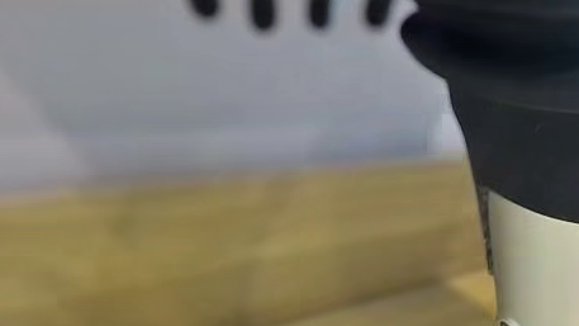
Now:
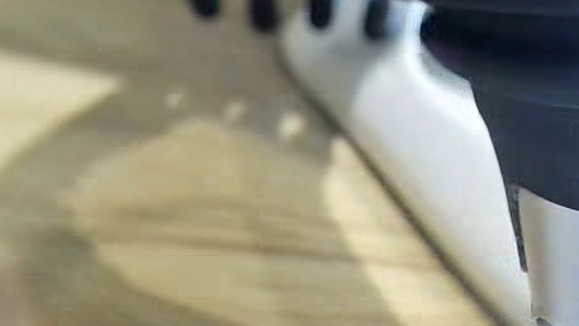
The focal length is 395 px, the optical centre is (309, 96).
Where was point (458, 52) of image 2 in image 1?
on the gripper
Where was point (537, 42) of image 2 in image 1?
on the gripper
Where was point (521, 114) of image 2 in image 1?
on the gripper
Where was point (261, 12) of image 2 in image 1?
on the gripper
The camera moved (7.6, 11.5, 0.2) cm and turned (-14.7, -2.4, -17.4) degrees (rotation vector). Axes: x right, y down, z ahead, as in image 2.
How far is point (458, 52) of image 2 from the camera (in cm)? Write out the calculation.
Match in image 1: it moves with the camera, so can't triangulate
Depth ≈ 7.4 cm
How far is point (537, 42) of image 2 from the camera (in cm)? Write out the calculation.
Match in image 1: it moves with the camera, so can't triangulate
Depth ≈ 6.5 cm
